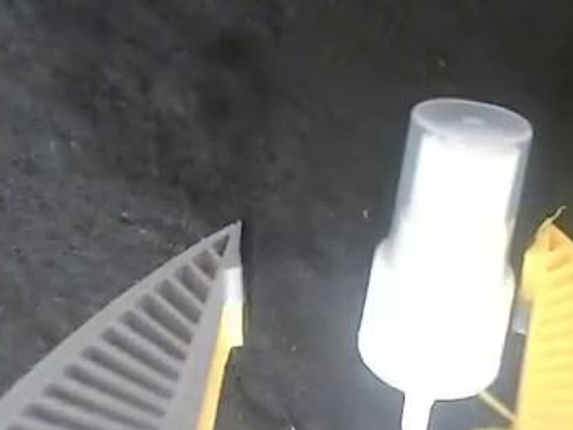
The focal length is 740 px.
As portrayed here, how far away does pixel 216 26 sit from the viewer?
0.434ft

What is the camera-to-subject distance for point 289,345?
166mm

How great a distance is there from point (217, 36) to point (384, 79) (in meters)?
0.031

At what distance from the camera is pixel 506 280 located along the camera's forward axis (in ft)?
0.441

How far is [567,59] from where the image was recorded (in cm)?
12.7

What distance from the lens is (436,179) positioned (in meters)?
0.125

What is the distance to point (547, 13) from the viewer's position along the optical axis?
124mm

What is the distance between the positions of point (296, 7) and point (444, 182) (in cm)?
4.0

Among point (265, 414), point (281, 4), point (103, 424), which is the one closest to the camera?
point (103, 424)

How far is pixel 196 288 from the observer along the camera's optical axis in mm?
116

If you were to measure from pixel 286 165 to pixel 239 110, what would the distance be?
14mm

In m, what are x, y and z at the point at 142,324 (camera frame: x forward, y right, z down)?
(0.107, -0.020, 0.015)

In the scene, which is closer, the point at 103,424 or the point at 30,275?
the point at 103,424

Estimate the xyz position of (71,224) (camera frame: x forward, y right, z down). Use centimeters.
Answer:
(15.7, -4.4, 0.2)

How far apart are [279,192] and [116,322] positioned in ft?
0.164

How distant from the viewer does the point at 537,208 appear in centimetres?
14.2

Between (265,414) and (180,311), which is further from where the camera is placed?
(265,414)

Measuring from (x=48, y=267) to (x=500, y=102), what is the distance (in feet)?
0.325

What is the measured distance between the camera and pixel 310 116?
0.139 metres

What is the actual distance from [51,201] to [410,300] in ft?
0.246

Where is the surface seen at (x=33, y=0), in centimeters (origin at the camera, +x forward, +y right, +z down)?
(13.4, -4.6, -3.9)

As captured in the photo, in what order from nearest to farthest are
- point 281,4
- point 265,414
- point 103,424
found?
point 103,424, point 281,4, point 265,414

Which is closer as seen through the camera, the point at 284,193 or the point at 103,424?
the point at 103,424
